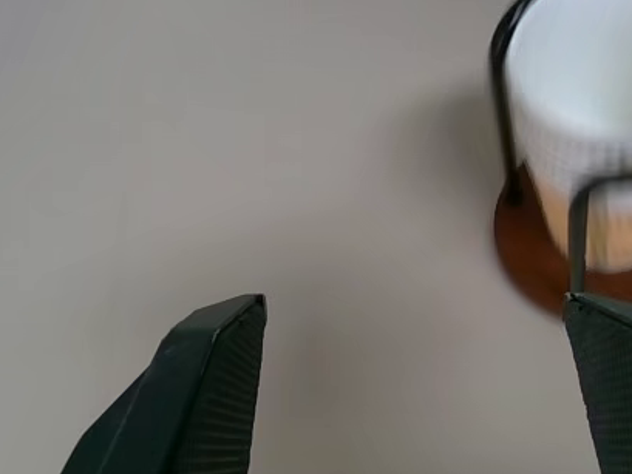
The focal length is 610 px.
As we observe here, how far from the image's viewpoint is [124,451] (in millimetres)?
63

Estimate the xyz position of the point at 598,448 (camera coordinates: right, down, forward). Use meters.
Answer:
(0.043, 0.032, 0.089)

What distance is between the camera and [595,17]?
21.0cm

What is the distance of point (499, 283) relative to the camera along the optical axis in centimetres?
29.3

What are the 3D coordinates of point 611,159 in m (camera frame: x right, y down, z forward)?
(0.097, -0.026, 0.197)

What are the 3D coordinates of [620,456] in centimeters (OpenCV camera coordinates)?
(4.2, 3.1, 8.0)

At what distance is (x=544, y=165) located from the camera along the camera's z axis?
0.721 feet

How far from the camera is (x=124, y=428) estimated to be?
0.215ft

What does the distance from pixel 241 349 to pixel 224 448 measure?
15 mm

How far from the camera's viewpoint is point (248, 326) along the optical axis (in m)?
0.09

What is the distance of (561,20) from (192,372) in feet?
0.64

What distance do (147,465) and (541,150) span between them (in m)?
0.19

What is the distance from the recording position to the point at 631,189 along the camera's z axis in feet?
0.67

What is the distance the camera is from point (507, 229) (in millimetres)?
298

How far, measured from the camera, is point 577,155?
203 millimetres
